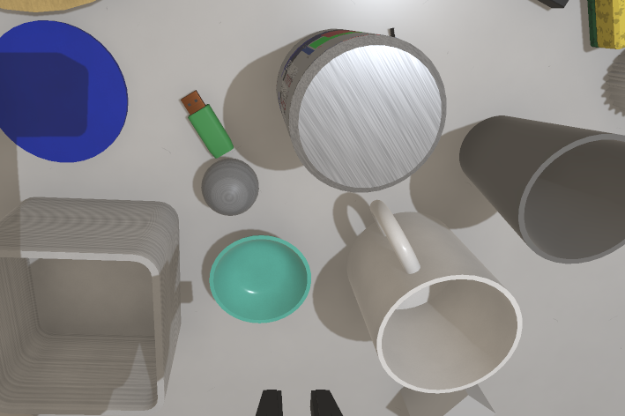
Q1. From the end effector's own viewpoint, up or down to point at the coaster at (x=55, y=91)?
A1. Up

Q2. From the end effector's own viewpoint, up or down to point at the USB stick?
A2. Up

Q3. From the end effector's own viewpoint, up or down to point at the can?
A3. Up

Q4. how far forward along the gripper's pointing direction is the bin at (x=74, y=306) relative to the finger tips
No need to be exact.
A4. 20 cm

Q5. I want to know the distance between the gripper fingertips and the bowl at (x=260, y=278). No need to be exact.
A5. 22 cm

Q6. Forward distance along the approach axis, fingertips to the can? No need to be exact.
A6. 10 cm

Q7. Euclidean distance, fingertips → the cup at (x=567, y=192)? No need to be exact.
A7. 25 cm

